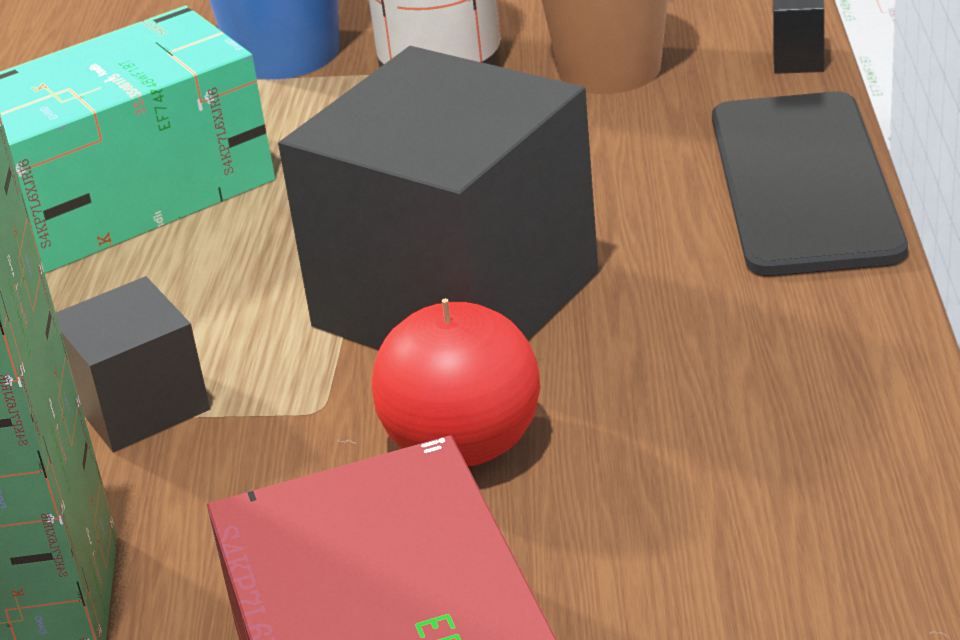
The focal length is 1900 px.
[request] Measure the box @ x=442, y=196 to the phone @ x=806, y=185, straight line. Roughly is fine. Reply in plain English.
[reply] Somewhere around 22 cm.
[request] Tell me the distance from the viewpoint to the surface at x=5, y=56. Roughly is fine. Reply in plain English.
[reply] About 110 cm from the camera.
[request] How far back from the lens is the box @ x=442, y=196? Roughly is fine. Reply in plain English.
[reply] Maybe 75 cm.
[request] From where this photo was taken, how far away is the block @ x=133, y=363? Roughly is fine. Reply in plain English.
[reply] Roughly 77 cm.
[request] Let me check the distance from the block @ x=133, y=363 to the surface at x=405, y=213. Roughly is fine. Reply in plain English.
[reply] roughly 13 cm
